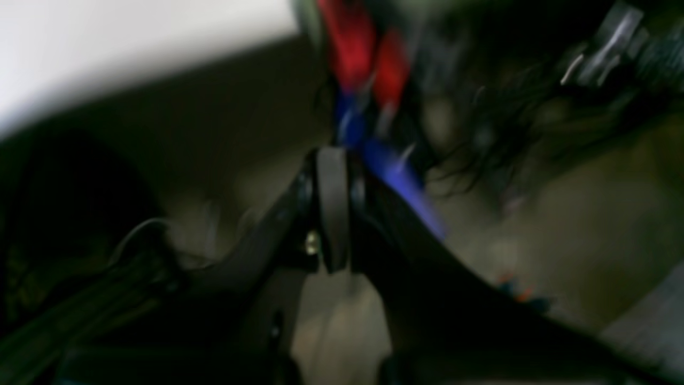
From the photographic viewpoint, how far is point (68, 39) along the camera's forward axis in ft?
0.399

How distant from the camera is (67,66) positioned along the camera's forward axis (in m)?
0.122

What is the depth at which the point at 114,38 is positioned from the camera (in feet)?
0.413

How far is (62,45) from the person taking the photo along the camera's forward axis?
0.398ft

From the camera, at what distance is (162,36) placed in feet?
0.428

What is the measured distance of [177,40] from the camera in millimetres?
132

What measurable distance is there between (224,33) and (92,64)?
0.057 metres

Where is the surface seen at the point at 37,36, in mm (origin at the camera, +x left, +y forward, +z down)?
(127, 119, -65)

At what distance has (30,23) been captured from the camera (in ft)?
0.390

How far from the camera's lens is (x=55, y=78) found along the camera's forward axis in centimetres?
12.0

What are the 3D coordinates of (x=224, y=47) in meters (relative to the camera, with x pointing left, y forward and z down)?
(0.056, 0.136, -0.068)

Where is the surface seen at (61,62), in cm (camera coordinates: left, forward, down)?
(11.8, 12.1, -5.5)

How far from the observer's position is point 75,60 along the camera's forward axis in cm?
12.2
